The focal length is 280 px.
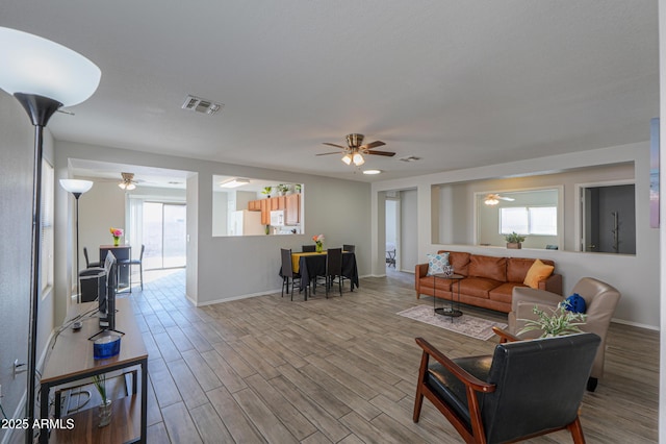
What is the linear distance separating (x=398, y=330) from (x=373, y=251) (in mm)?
3928

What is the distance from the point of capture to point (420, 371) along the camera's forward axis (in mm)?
1950

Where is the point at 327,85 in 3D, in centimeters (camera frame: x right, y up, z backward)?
(-5, 109, -228)

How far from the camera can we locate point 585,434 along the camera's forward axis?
1.95 metres

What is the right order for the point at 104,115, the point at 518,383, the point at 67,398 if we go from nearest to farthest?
the point at 518,383
the point at 67,398
the point at 104,115

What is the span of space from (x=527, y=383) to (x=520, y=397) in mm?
86

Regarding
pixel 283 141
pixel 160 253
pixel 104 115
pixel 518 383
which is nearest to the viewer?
pixel 518 383

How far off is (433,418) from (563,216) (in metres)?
5.43

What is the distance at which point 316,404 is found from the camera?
7.38 ft

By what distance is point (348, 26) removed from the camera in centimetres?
161

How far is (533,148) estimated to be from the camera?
4.09 meters

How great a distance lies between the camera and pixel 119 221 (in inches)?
284

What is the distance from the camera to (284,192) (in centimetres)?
717

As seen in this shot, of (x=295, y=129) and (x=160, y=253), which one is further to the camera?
(x=160, y=253)

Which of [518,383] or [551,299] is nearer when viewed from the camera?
[518,383]

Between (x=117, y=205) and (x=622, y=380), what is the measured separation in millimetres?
9503

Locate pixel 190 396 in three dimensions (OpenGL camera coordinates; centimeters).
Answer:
(-118, -145, -236)

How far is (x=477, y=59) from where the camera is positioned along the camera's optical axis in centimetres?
192

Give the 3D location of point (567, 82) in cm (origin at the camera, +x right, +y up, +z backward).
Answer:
(185, 109, -223)

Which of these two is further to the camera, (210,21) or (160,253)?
(160,253)

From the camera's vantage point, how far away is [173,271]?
839cm

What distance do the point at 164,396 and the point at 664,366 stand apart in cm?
300

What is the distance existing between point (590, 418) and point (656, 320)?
118 inches
